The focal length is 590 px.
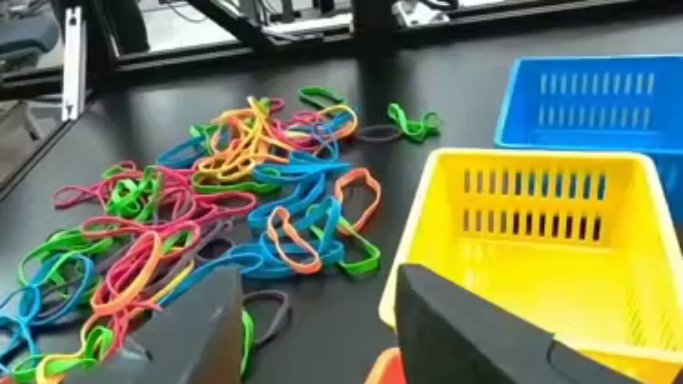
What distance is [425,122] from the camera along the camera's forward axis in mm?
528

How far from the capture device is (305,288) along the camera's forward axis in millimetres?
356

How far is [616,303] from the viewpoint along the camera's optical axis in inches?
12.32

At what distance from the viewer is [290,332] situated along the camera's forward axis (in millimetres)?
322

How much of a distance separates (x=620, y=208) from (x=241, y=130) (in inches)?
12.00

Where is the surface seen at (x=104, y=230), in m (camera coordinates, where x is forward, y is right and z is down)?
(0.424, -0.177, 0.029)

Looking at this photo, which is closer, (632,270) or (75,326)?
(632,270)

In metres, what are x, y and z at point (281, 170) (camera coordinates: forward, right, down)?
(0.468, -0.049, -0.017)

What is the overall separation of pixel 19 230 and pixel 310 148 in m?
0.250

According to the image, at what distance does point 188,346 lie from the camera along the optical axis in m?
0.070

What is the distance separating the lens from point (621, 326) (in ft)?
0.969

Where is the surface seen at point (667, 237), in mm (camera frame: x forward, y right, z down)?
(257, 130, 18)

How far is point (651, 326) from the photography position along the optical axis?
0.255 meters

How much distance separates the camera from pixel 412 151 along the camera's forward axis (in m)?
0.494

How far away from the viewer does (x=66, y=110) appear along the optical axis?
0.635 m

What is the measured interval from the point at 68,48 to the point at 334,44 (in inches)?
12.66

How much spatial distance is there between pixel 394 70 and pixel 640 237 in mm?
406

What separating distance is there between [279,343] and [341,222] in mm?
104

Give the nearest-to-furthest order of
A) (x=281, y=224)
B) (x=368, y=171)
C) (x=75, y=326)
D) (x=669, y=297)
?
(x=669, y=297) < (x=75, y=326) < (x=281, y=224) < (x=368, y=171)

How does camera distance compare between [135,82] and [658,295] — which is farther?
[135,82]

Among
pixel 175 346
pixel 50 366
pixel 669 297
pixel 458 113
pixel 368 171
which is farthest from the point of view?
pixel 458 113

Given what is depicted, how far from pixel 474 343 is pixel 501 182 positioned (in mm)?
290

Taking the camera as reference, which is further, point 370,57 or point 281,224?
point 370,57
